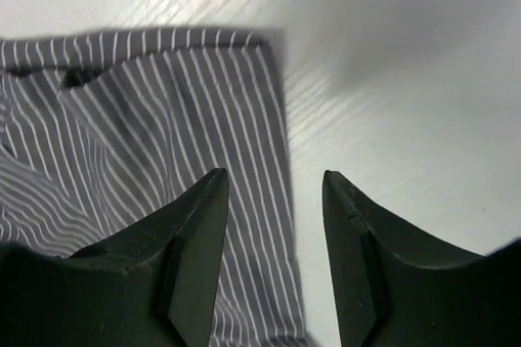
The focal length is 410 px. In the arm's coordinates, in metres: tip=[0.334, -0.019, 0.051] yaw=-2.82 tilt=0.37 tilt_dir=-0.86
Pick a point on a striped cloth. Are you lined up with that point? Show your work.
Striped cloth: pixel (80, 132)
Where the gripper would land: (284, 110)
Gap right in the image: about -0.108 m
Gap up in the image: about -0.020 m
Image right, in the arm's axes = (cos(yaw), sin(yaw)) = (cos(-2.82), sin(-2.82)) = (-0.949, -0.316)
Image up, in the arm's axes = (-sin(yaw), cos(yaw)) = (0.316, -0.949)
Move = gap right * image right + gap up * image up = -0.108 * (-0.949, -0.316) + (-0.020) * (0.316, -0.949) = (0.096, 0.053) m
Goal = tip + move = (0.334, -0.019) + (0.096, 0.053) = (0.430, 0.034) m
Length of the move = sqrt(0.096^2 + 0.053^2) = 0.110 m
Lined up (within 0.02 m)? 0.110 >= 0.02, so no
